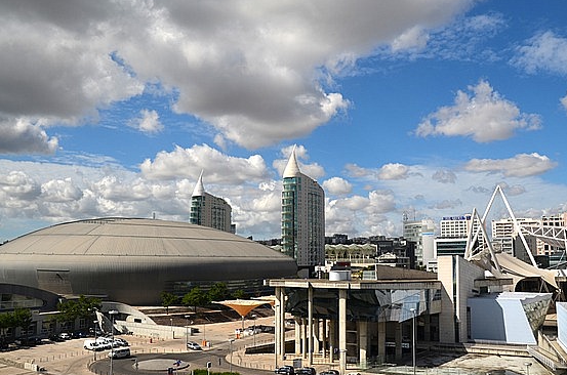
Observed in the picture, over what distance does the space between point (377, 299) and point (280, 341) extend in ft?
48.7

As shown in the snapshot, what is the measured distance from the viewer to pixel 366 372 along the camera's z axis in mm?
72350

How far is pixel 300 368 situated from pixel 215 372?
10641 mm

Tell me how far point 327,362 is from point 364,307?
31.3ft

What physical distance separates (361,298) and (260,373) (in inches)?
644

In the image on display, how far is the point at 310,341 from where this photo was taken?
77199 mm

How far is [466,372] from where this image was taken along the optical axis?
7044 cm

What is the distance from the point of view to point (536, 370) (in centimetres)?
7290

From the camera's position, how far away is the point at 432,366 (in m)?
76.4

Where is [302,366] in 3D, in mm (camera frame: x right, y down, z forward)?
(2569, 23715, 76169)

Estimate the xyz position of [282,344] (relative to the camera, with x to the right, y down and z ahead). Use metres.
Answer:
(-0.14, 21.91, 79.87)

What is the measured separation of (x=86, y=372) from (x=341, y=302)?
3414cm

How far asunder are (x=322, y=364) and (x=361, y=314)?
28.7 ft

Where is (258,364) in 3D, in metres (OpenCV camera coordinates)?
(-3.35, 24.18, 78.50)

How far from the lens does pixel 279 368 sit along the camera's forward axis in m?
72.9

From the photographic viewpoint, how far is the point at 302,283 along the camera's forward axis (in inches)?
3084

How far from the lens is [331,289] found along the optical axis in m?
76.9

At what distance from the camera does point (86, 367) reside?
255ft
